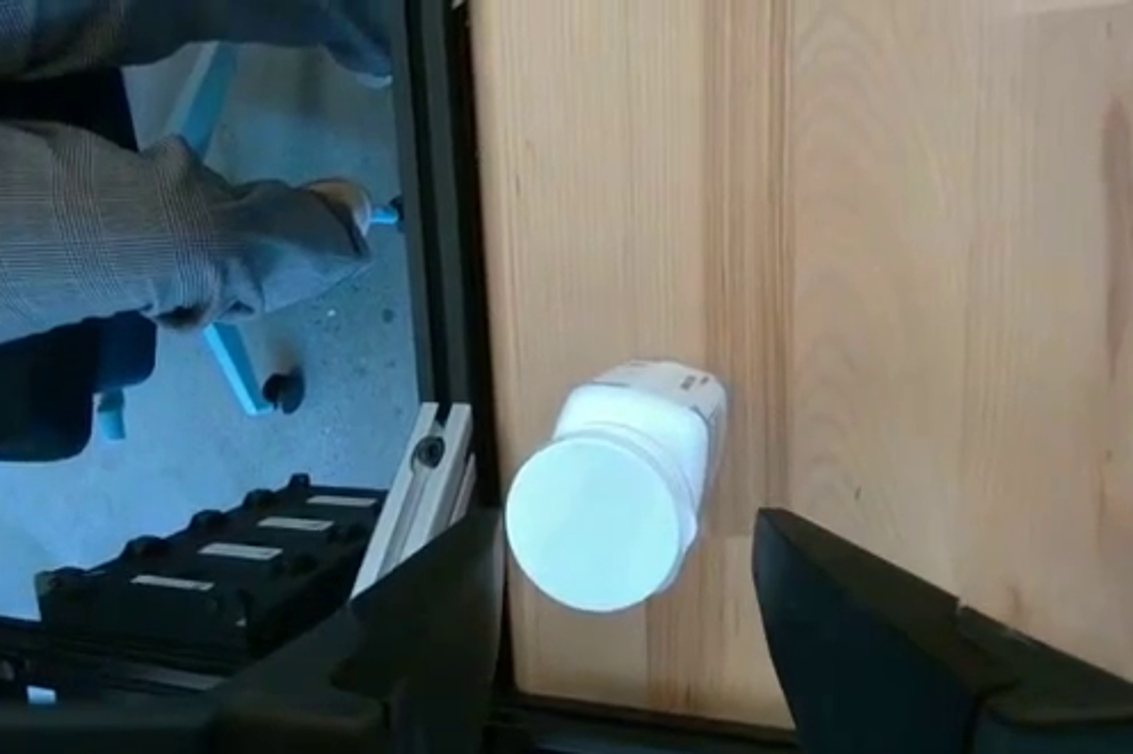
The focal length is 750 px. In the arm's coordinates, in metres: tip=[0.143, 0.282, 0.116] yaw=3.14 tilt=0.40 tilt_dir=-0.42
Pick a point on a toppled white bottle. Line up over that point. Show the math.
Toppled white bottle: pixel (611, 478)
Where the gripper would land: (763, 394)
Offset right in the image ≈ -0.019 m
Offset up in the image ≈ -0.004 m
Image right, in the arm's axes = (cos(yaw), sin(yaw)) = (cos(3.14), sin(3.14)) = (-1.000, 0.002)
Image up, in the arm's axes = (-sin(yaw), cos(yaw)) = (-0.002, -1.000)
Move = offset right · image right + offset up · image up = -0.019 · (-1.000, 0.002) + (-0.004) · (-0.002, -1.000) = (0.019, 0.004) m
Goal = tip + move = (0.143, 0.282) + (0.019, 0.004) = (0.162, 0.286) m
Length of the move = √(0.019² + 0.004²) = 0.019 m
Lined up already (within 0.02 m)? 0.019 < 0.02, so yes
